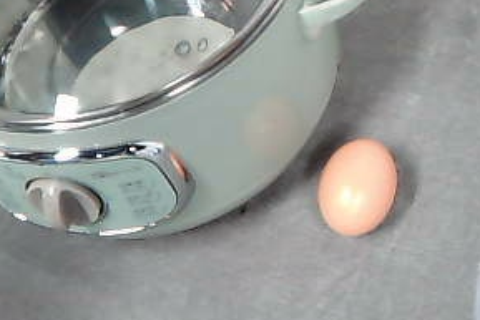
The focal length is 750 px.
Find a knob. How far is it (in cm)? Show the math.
Pixel: (67, 204)
Edge pixels: (30, 203), (102, 203)
Size in pixels = 102 - 30 = 72 px
Real size: about 3.8 cm
Distance = focal length * real size / size in pixels = 750 * 3.8 / 72 = 39.6 cm
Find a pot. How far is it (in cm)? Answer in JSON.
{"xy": [108, 14], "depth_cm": 51.9}
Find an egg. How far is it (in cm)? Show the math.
Pixel: (359, 179)
Edge pixels: (342, 234), (373, 141)
Size in pixels = sqrt((373 - 342)^2 + (234 - 141)^2) = 98 px
Real size: about 5.6 cm
Distance = focal length * real size / size in pixels = 750 * 5.6 / 98 = 42.9 cm
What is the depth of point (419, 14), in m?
0.513
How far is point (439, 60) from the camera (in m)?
0.489
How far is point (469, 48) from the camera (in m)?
0.488
